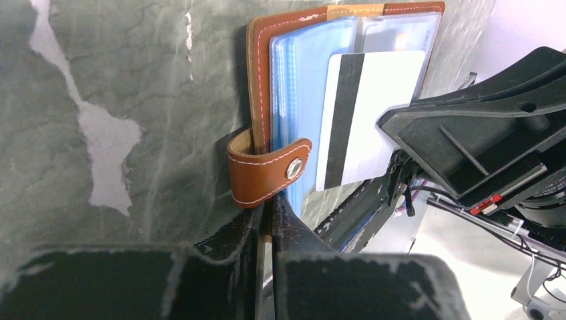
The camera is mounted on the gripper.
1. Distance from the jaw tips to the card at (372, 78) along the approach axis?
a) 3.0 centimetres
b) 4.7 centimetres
b) 4.7 centimetres
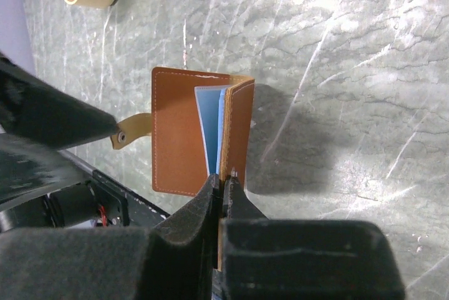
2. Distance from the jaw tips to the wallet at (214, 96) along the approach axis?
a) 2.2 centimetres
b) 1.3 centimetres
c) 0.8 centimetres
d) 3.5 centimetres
d) 3.5 centimetres
